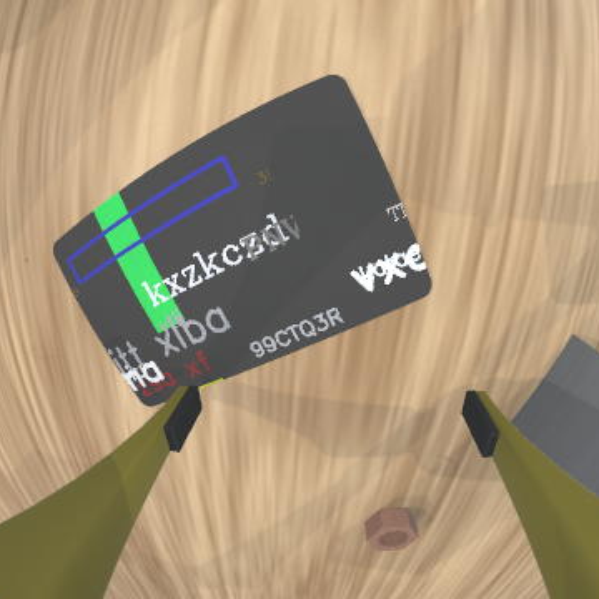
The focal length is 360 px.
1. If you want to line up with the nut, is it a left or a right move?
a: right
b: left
a
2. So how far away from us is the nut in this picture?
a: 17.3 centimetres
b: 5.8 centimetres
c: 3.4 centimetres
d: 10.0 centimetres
d
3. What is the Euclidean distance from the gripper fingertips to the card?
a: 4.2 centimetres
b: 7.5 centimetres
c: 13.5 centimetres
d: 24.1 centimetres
a
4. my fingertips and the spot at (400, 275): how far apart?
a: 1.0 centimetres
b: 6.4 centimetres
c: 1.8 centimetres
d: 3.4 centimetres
d
